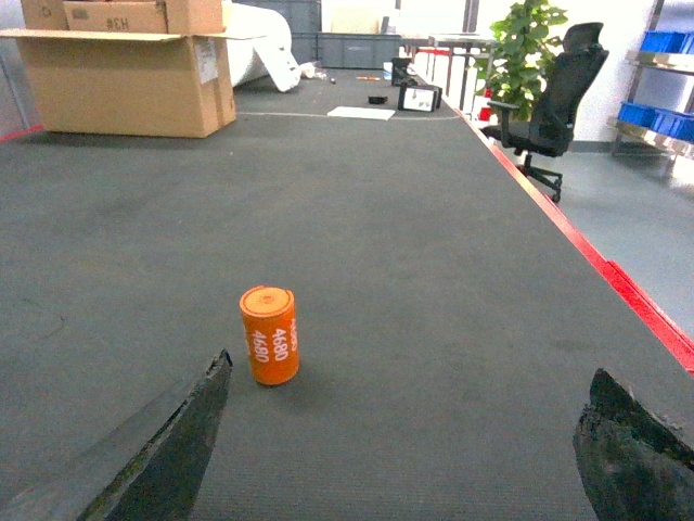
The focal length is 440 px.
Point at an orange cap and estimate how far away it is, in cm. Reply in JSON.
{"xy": [269, 335], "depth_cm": 36.6}
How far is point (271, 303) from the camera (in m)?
0.37
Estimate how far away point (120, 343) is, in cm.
44.1
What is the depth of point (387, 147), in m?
1.14
